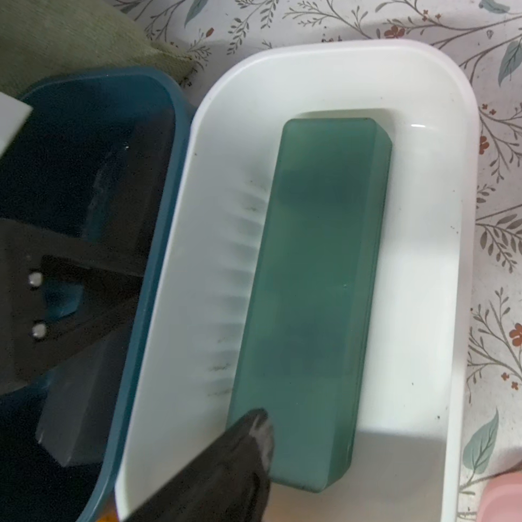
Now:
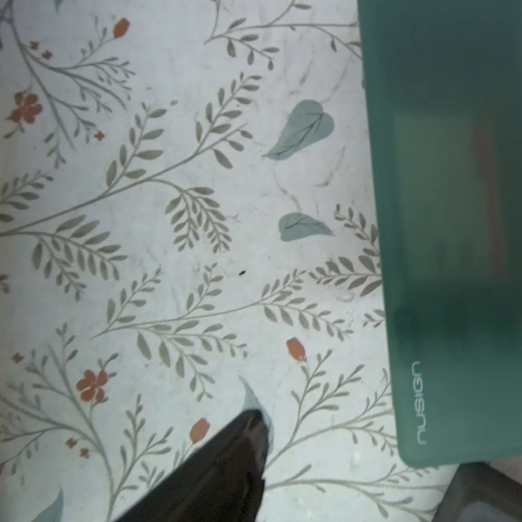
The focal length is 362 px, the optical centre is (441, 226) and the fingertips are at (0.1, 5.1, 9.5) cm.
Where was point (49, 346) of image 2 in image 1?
[490, 303]
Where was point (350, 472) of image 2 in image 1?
out of view
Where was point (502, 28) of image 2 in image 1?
out of view
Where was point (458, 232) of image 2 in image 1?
out of view
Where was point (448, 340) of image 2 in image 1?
out of view
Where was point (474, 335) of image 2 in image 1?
out of view
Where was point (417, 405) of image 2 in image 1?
out of view
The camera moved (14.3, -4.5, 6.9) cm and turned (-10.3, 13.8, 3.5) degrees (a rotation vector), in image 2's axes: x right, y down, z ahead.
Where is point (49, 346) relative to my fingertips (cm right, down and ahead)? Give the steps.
Match in image 1: (490, 303)
Lens distortion: small
Corrected for the turn = (490, 303) rotated by (10.3, -13.8, -3.5) degrees = (405, 236)
Parallax in x = 405 - 49 = 356 px
Pixels from centre = 405 - 441 = -36 px
Depth = (focal length × move right - pixels from centre × move ahead) / parallax = (362 × 14.3 - (-36) × 6.9) / 356 = (5176.6 - (-248.4)) / 356 = 5425 / 356 = 15.2 cm
Right of the camera ≈ -16.5 cm
Down from the camera ≈ 4.8 cm
Offset = (right, down, depth) - fingertips = (-16.5, 4.8, 15.2) - (0.1, 5.1, 9.5) = (-16.6, -0.3, 5.7) cm
Between the fingers? no
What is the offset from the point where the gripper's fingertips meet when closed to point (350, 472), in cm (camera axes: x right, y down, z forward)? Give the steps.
Match in image 1: out of view, so can't triangulate
Estimated depth ≈ 15.4 cm
Right of the camera ≈ -3.8 cm
Down from the camera ≈ 9.8 cm
Offset = (right, down, depth) - fingertips = (-3.8, 9.8, 15.4) - (0.1, 5.1, 9.5) = (-3.9, 4.7, 5.9) cm
Between the fingers? no
